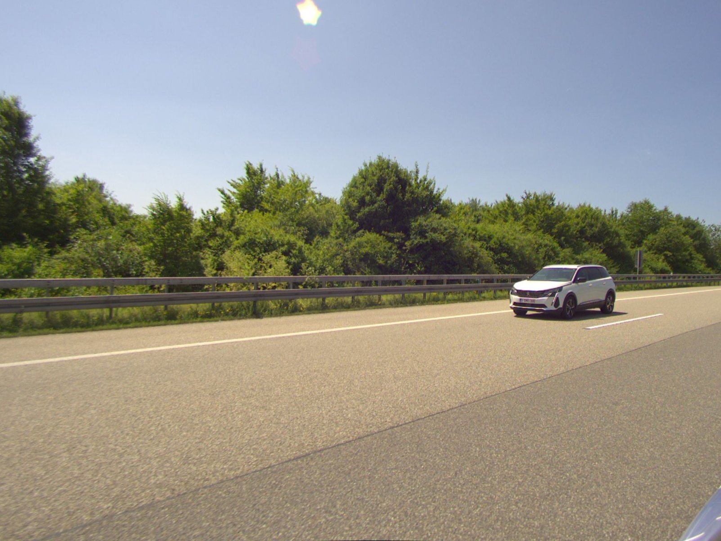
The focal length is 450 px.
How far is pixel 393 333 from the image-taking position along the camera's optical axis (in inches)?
399

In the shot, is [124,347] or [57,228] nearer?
[124,347]

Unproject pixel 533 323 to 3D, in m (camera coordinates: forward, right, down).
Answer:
(11.81, 4.62, 1.37)

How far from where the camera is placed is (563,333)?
10108mm

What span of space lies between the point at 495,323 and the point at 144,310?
958cm

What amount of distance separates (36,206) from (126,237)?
322cm

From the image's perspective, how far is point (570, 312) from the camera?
43.2 feet

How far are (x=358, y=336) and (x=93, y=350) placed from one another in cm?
502

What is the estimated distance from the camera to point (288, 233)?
20.7m

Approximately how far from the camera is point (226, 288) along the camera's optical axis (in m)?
14.7

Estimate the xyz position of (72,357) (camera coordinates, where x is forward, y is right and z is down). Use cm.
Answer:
(770, -482, 140)

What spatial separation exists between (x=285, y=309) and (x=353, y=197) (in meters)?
12.5

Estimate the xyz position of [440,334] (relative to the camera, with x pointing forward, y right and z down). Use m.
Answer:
(10.02, 1.82, 1.38)

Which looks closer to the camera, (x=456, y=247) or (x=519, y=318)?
(x=519, y=318)

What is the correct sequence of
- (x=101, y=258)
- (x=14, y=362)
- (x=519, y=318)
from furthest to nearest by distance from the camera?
1. (x=101, y=258)
2. (x=519, y=318)
3. (x=14, y=362)

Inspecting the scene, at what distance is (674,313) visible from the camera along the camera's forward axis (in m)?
14.4

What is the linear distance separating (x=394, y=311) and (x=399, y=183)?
470 inches

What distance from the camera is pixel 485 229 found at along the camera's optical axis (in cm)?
2917

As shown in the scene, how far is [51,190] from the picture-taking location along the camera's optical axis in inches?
686

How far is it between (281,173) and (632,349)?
23484mm

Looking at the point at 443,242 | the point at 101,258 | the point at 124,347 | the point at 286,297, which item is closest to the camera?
the point at 124,347

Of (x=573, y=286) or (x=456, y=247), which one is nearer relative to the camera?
(x=573, y=286)

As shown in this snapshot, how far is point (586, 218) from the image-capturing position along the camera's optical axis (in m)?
41.4
